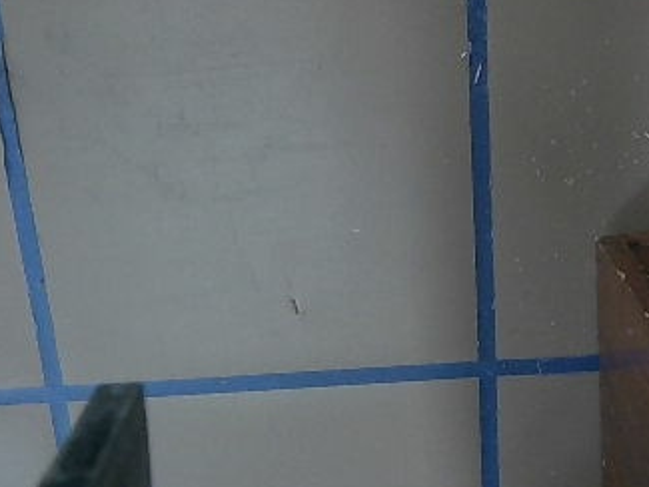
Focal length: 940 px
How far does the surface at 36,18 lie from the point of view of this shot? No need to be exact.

45cm

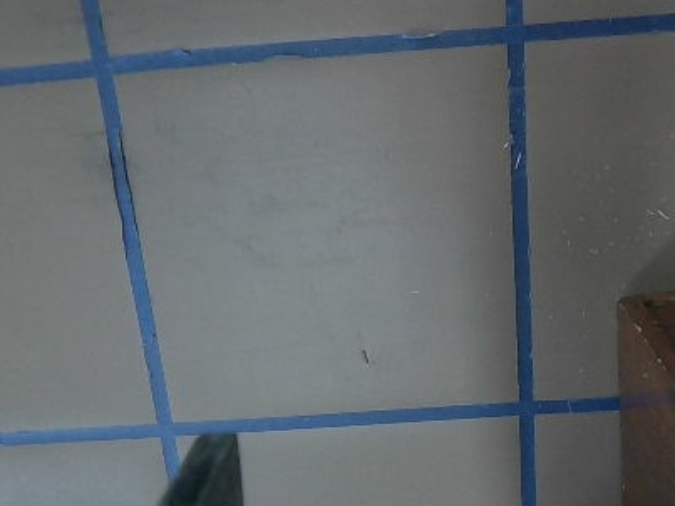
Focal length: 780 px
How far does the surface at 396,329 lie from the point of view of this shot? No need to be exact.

49cm

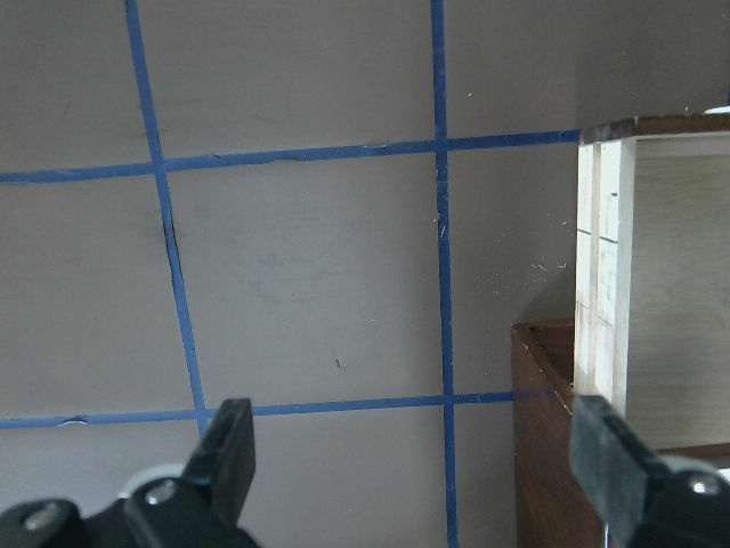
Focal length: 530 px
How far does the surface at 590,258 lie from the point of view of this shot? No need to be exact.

33cm

